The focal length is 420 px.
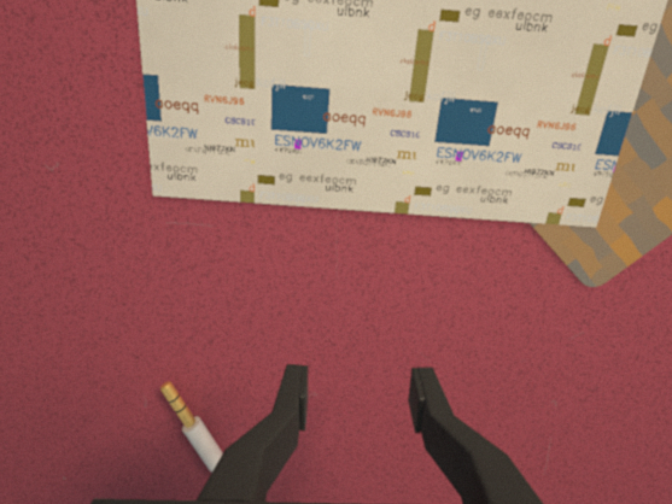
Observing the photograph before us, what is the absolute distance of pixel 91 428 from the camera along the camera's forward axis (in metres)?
0.249

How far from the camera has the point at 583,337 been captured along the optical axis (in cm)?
22.4

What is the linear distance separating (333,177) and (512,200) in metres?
0.084

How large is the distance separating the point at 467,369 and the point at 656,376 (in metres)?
0.106

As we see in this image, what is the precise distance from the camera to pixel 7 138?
0.184 metres

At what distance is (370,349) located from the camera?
22.7 cm

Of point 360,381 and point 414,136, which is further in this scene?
point 360,381

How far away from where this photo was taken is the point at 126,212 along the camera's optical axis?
0.649ft

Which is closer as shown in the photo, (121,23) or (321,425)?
(121,23)

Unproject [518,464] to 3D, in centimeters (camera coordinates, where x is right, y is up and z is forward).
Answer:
(11.2, -13.0, 26.0)

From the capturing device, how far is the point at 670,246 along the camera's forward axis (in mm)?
204

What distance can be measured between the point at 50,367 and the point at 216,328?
9.8cm

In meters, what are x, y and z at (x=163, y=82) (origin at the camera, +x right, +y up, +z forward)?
(-0.073, 0.072, 0.174)

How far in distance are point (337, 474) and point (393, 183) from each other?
7.32 inches

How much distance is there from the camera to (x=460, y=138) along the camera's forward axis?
0.183 metres

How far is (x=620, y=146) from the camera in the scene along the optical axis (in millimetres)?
184

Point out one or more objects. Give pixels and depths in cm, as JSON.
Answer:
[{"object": "plug", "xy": [193, 428], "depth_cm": 23.6}]
